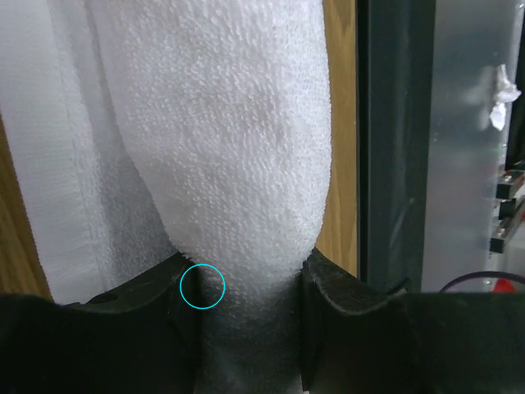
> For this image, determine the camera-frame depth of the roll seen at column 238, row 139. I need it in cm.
9.5
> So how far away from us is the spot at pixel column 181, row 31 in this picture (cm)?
8.9
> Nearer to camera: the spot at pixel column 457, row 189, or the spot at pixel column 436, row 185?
spot at pixel column 436, row 185
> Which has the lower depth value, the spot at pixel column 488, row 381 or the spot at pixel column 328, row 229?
spot at pixel column 488, row 381
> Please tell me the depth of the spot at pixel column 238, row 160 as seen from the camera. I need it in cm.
9.6
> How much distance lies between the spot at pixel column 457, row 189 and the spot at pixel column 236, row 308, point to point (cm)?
45.2
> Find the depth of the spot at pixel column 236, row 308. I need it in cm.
10.6
